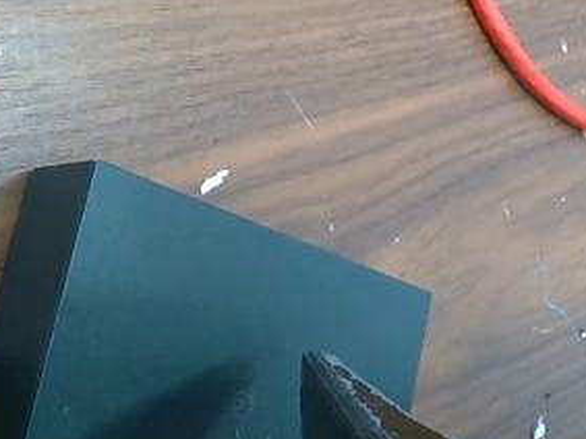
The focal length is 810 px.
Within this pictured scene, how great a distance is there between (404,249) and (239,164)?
65mm

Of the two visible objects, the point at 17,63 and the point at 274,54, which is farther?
the point at 274,54

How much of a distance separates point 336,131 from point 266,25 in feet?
0.113

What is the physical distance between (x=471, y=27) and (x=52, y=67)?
14.6cm

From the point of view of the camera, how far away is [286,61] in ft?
0.669

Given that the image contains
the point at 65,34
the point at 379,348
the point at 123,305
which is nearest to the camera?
the point at 123,305

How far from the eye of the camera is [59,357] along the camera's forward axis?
0.130 m

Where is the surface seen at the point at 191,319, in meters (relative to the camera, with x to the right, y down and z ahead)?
(-0.019, 0.019, 0.149)

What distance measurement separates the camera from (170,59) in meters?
0.179

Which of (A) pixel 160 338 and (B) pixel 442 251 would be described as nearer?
(A) pixel 160 338

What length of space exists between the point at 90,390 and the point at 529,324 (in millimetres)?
185

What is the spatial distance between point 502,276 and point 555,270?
0.107 feet

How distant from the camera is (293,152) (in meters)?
0.205

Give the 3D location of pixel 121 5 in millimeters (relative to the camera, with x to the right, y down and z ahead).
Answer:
(-37, -46, 170)

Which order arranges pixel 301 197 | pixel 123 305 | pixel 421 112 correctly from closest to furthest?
pixel 123 305 < pixel 301 197 < pixel 421 112

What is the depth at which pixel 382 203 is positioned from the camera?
0.229 metres

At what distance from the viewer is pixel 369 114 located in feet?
0.740

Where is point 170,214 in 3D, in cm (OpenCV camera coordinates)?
(-2.2, -0.1, 14.6)

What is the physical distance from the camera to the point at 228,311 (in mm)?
155

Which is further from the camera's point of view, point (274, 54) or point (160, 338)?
point (274, 54)

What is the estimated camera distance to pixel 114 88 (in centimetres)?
16.9

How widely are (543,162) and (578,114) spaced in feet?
0.077

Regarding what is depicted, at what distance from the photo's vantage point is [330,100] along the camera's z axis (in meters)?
0.215
